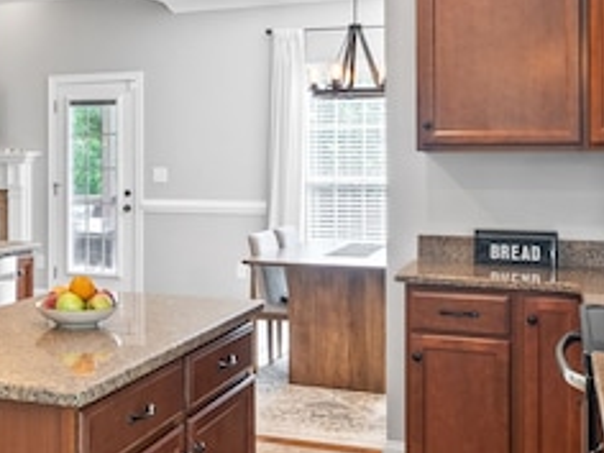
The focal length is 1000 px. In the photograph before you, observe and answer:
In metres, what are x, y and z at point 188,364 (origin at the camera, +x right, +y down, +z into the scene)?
(-0.28, 0.34, 2.48)

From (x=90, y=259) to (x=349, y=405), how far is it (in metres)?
3.92

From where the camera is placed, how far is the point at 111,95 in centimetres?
860

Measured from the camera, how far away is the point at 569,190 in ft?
14.0

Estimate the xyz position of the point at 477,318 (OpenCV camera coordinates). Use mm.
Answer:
(590, 316, 3750)

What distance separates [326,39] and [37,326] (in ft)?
19.8

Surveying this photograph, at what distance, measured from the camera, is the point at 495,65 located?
13.1 feet

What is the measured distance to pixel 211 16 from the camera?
8413mm

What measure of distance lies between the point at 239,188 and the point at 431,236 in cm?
422

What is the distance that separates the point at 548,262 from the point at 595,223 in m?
0.28

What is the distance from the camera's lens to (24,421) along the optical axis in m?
1.93

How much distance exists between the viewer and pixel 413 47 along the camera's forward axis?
439 centimetres

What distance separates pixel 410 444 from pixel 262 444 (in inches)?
43.5

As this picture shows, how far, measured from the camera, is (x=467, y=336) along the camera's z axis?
3.77m

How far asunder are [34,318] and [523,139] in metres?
2.09

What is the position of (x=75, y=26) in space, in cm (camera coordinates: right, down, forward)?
(-199, -177, 865)

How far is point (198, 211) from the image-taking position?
853 centimetres

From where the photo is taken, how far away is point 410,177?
440 centimetres
